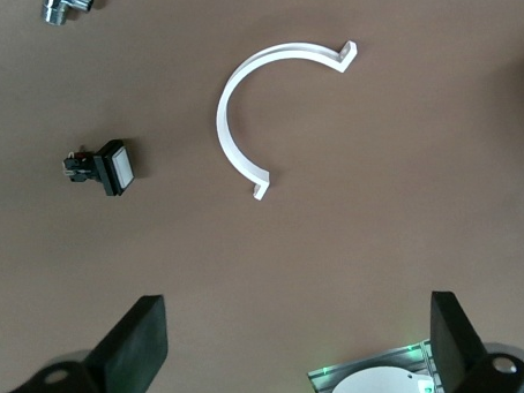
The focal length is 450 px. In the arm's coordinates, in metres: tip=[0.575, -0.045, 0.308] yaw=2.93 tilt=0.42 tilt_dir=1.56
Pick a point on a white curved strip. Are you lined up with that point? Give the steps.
White curved strip: pixel (311, 52)
Spot straight below the gripper: (287, 47)
Gap right in the picture: about 0.023 m
Gap up in the picture: about -0.005 m
Picture right, in the arm's axes = (cos(yaw), sin(yaw)) = (cos(2.93), sin(2.93)) = (-0.978, 0.210)
Picture up, in the arm's axes = (-sin(yaw), cos(yaw)) = (-0.210, -0.978)
Move = gap right * picture right + gap up * picture up = 0.023 * (-0.978, 0.210) + (-0.005) * (-0.210, -0.978) = (-0.021, 0.010) m
Goal = tip + move = (0.575, -0.045) + (-0.021, 0.010) = (0.554, -0.035) m
Length of the move = sqrt((-0.021)^2 + 0.010^2) = 0.023 m
Lined up (within 0.02 m)? 0.023 >= 0.02, so no
